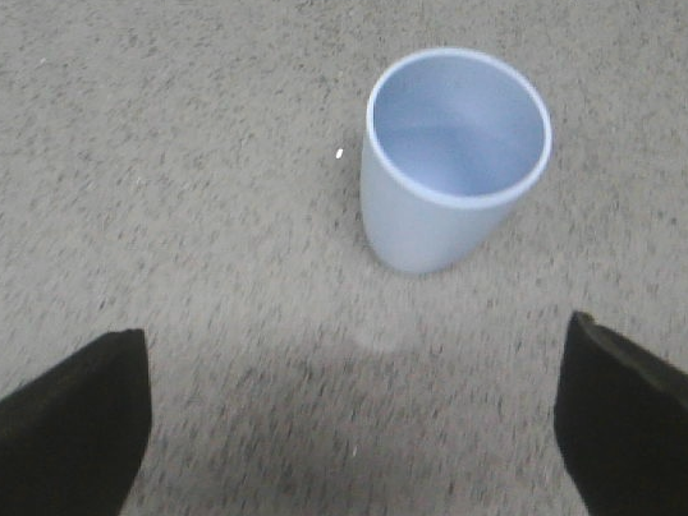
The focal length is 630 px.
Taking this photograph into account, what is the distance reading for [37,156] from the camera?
1.159ft

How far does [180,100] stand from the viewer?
0.378 m

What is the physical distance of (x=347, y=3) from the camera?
423mm

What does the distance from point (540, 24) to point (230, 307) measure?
0.291 metres

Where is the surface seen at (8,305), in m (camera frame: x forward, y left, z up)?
(0.318, 0.166, -0.023)

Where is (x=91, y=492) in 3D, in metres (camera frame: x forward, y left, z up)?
(0.089, 0.035, -0.032)

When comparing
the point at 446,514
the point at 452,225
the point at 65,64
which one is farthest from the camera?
the point at 65,64

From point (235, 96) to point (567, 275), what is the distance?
223 millimetres

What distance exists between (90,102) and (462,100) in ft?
0.722

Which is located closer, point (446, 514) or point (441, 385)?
point (446, 514)

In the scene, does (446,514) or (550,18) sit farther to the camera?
(550,18)

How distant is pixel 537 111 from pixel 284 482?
0.201m

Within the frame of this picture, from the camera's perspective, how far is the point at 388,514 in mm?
294

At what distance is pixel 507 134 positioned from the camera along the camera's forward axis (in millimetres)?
291

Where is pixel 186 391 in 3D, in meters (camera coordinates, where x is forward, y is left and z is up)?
(0.308, 0.076, -0.064)

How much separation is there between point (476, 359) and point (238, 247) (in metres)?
0.139

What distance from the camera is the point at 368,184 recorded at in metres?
0.276

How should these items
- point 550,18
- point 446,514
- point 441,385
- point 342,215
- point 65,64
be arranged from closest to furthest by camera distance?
1. point 446,514
2. point 441,385
3. point 342,215
4. point 65,64
5. point 550,18

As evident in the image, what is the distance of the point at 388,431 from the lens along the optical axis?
30.9 centimetres

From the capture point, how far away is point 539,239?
0.360 m

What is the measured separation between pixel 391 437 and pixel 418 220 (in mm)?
112

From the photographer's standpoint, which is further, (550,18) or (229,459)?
(550,18)

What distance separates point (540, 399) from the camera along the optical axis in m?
0.322
